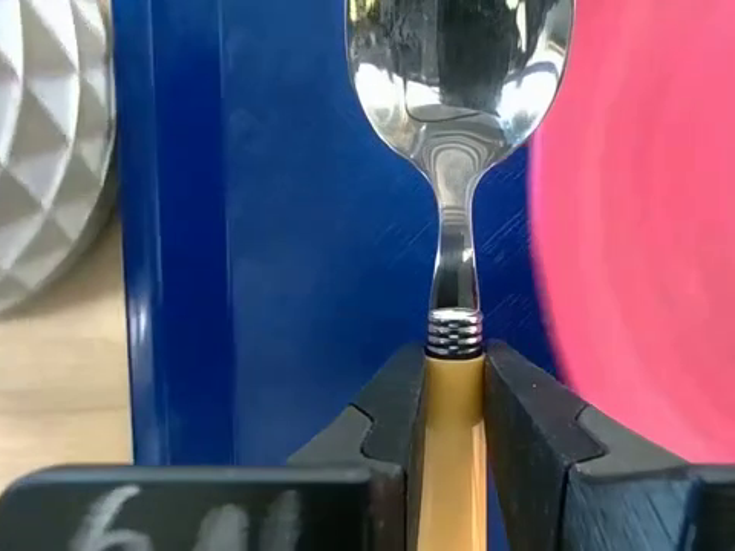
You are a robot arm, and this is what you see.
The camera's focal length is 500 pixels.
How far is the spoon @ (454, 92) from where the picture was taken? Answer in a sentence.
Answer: The spoon @ (454, 92) appears at a camera distance of 91 mm.
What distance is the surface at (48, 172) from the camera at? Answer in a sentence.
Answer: The estimated depth of the surface at (48, 172) from the camera is 119 mm.
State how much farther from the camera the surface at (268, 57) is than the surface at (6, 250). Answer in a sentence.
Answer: With the surface at (6, 250) set to zero depth, the surface at (268, 57) sits at 36 mm.
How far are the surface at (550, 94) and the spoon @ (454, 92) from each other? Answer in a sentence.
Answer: The direct distance between the surface at (550, 94) and the spoon @ (454, 92) works out to 18 mm.
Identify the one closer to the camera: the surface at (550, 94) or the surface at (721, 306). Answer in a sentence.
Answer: Checking the surface at (550, 94) against the surface at (721, 306), the one with less depth is the surface at (550, 94).
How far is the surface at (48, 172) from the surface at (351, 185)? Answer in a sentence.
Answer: The straight-line distance between the surface at (48, 172) and the surface at (351, 185) is 77 mm.
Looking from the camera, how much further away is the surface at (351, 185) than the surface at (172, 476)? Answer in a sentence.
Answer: Along the depth axis, the surface at (351, 185) lies beyond the surface at (172, 476) by 119 mm.
